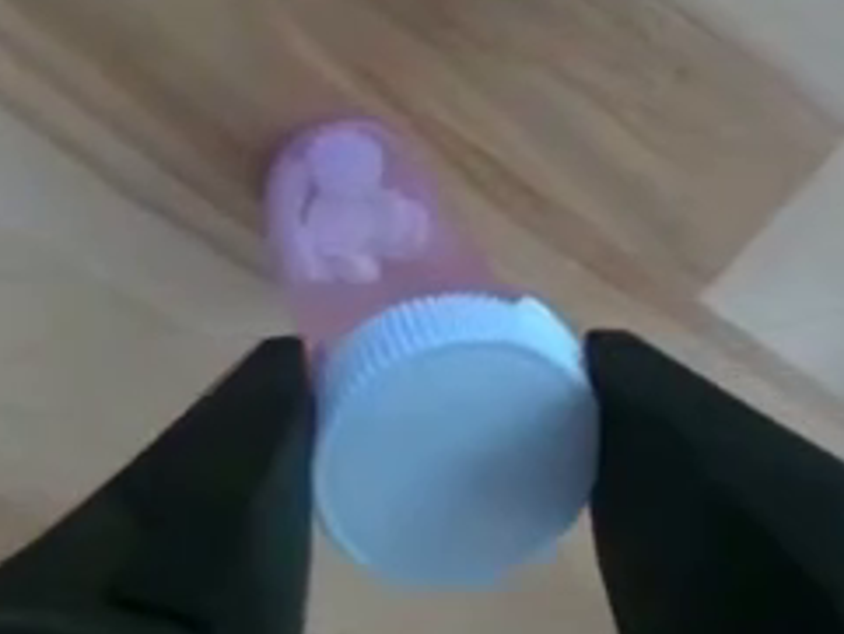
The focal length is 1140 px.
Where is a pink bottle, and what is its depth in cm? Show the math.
Position in the image: (453, 464)
Opposite edges: (314, 369), (566, 326)
Size in pixels = √((566 - 314)² + (369 - 326)²) = 256 px
Actual size ≈ 2.2 cm
Depth = focal length × actual size / size in pixels = 1140 × 2.2 / 256 = 9.8 cm
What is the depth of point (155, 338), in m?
0.163
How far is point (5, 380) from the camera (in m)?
0.162
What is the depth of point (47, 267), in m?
0.156
